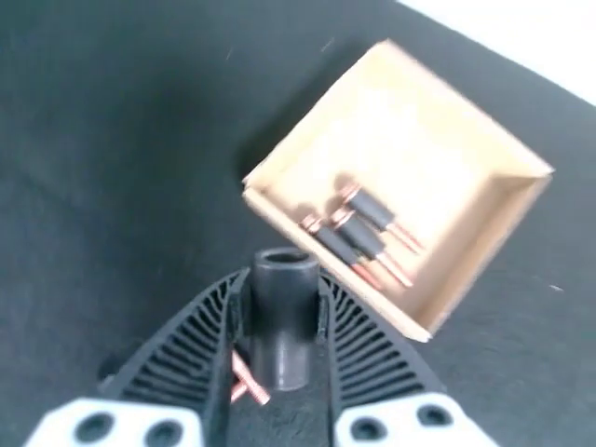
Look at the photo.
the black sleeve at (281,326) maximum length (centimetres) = 4.2
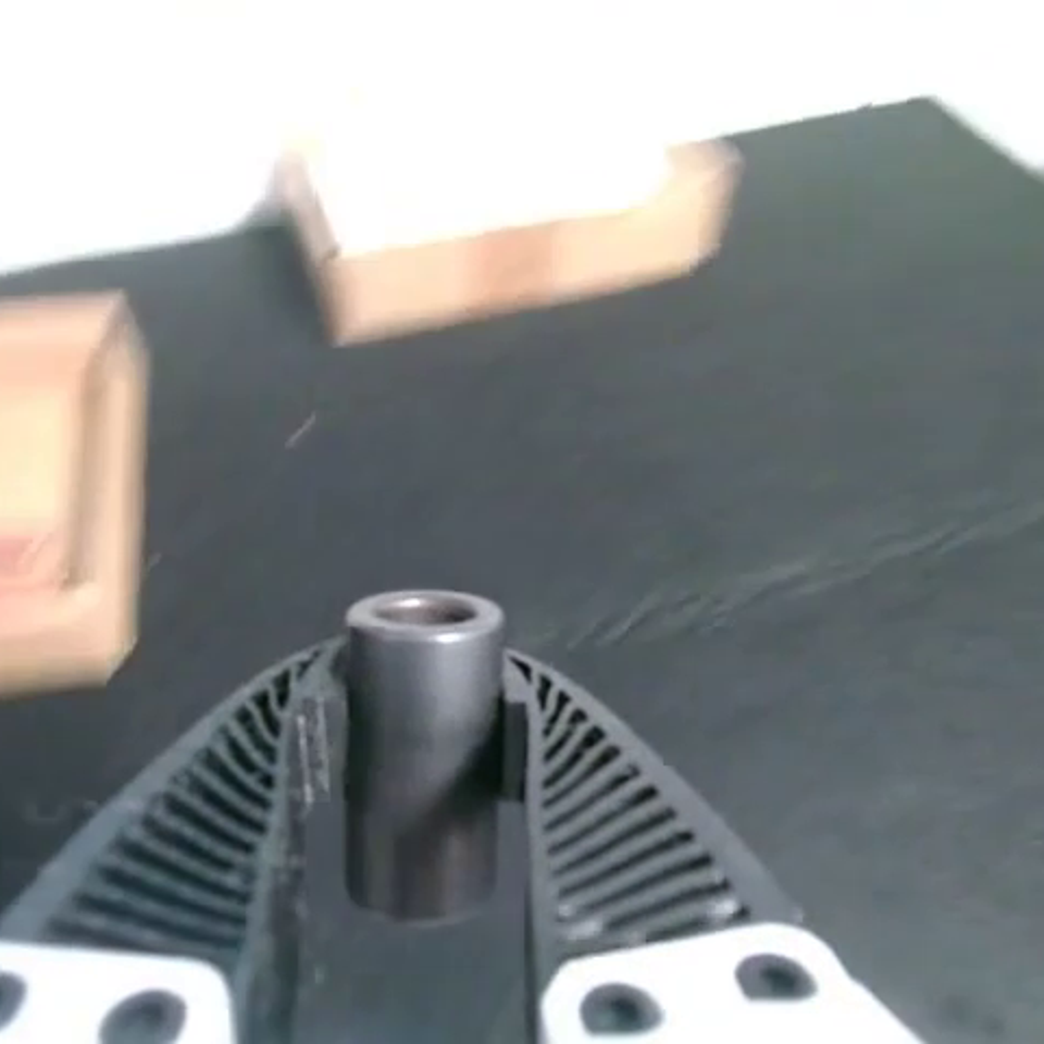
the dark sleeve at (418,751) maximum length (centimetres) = 4.1
